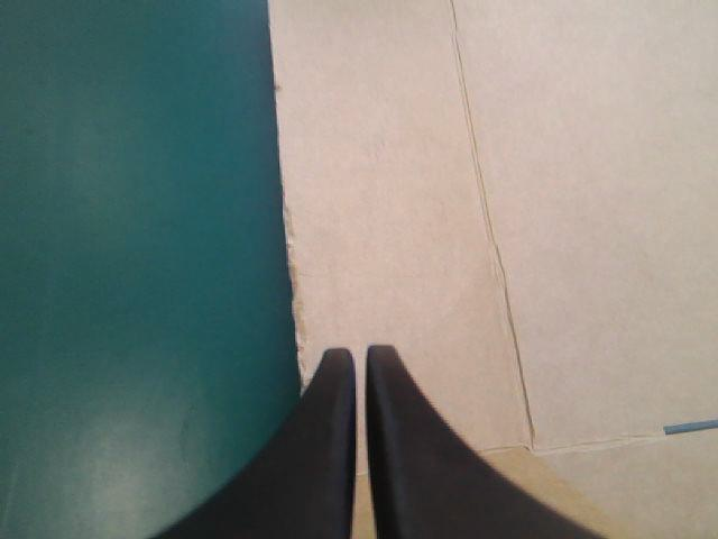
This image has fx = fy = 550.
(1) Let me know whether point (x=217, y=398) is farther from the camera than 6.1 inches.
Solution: Yes.
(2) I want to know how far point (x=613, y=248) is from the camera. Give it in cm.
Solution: 26.8 centimeters.
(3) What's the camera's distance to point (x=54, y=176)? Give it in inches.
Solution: 11.2 inches.
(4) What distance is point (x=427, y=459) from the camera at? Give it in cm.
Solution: 7.5 centimeters.
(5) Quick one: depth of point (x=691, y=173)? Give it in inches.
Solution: 11.0 inches.
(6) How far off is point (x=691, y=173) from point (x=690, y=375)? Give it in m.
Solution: 0.099 meters.
